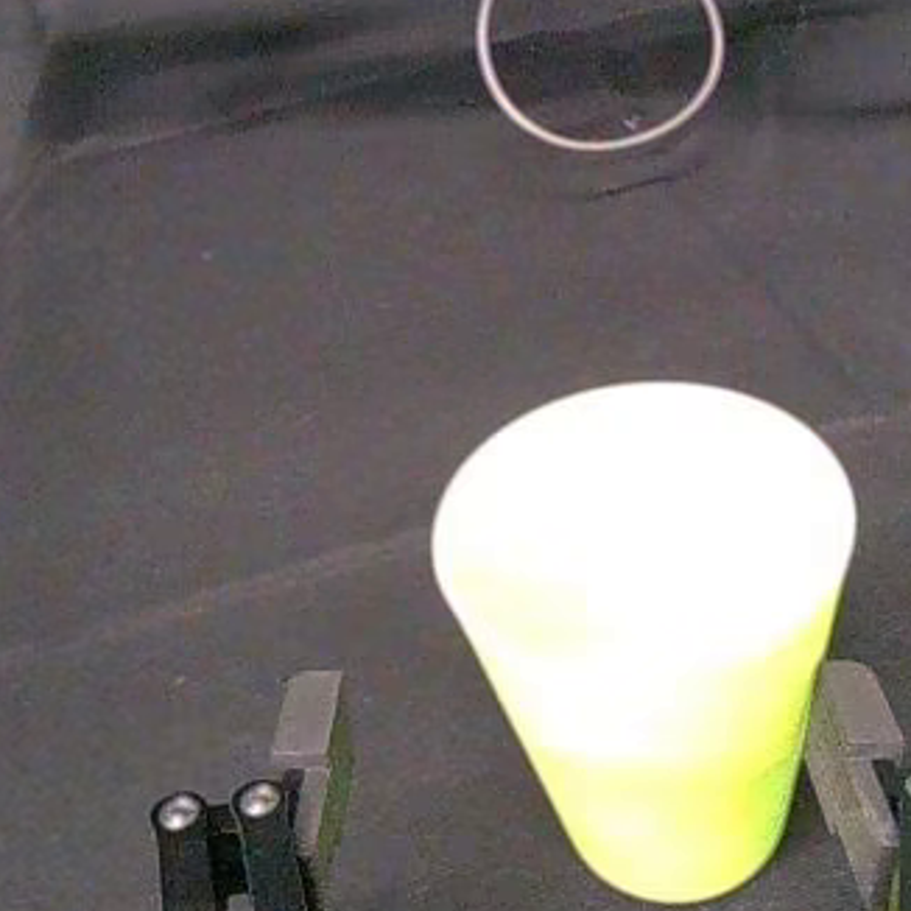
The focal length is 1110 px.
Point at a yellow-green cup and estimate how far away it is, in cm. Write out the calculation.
Location: (644, 546)
Edges: (440, 585), (815, 675)
Size in the image = √((815 - 440)² + (675 - 585)²) = 386 px
Actual size ≈ 6.0 cm
Depth = focal length · actual size / size in the image = 1110 · 6.0 / 386 = 17.3 cm
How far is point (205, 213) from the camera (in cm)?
41.6
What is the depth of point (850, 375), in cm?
30.9
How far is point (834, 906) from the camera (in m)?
0.21
